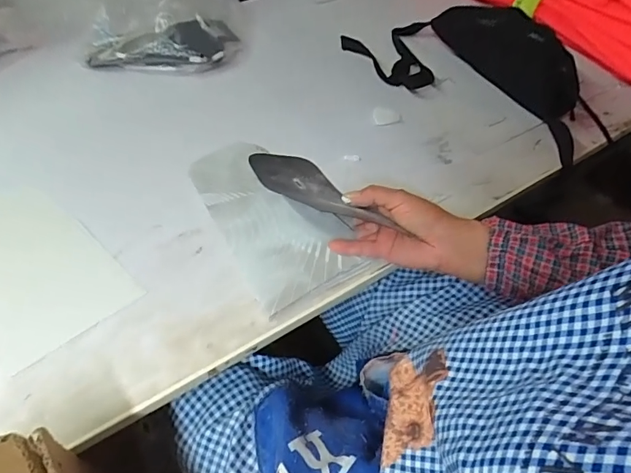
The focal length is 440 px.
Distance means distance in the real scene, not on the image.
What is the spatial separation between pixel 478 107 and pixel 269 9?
0.442 meters

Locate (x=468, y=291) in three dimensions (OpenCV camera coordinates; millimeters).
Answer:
(175, 64, 507)

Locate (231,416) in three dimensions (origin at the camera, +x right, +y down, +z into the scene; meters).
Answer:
(-0.083, 0.177, 0.425)

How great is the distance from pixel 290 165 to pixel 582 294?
0.369m

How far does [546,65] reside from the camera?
0.645 m

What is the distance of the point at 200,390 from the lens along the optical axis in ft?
1.474

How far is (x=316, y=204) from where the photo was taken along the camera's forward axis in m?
0.464

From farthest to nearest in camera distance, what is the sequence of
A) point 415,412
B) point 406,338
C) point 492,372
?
1. point 406,338
2. point 415,412
3. point 492,372

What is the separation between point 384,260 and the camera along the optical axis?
1.616 ft

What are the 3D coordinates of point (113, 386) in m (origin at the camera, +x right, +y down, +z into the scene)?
(-0.188, 0.140, 0.398)

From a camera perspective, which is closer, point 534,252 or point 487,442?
point 487,442

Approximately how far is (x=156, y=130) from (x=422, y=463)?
679 mm

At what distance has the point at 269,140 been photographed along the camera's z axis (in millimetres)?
924

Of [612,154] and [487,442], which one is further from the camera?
[612,154]

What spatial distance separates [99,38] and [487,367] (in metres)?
0.762

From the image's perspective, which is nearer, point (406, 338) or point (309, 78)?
point (406, 338)

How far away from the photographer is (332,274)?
475 millimetres

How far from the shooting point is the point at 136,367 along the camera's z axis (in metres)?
0.408

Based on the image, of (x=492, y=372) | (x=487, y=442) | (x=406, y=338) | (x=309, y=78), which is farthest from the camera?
(x=309, y=78)

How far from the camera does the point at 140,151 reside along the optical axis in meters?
0.808

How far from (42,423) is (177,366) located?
0.120m

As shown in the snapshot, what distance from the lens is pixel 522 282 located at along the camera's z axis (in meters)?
0.423

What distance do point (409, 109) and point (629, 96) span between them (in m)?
0.362
